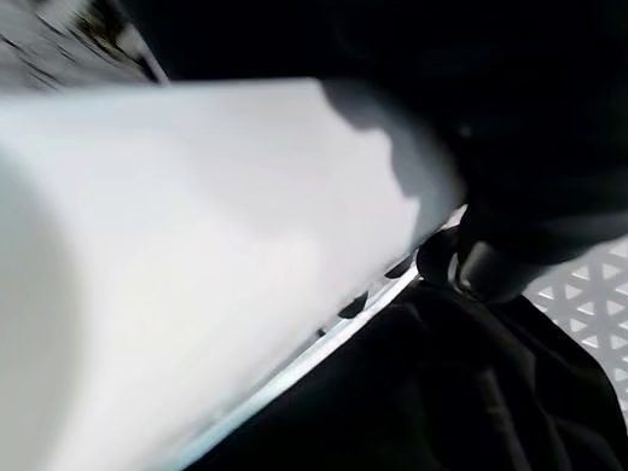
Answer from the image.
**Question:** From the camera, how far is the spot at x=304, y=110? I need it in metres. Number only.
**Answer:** 0.076

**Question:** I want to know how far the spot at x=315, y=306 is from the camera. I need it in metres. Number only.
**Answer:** 0.081

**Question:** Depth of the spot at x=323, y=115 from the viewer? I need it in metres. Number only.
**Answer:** 0.076

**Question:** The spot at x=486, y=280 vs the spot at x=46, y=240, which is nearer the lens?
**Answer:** spot at x=46, y=240

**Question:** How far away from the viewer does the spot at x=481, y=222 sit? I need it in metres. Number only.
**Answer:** 0.078

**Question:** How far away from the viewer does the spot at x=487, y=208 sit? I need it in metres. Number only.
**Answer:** 0.074

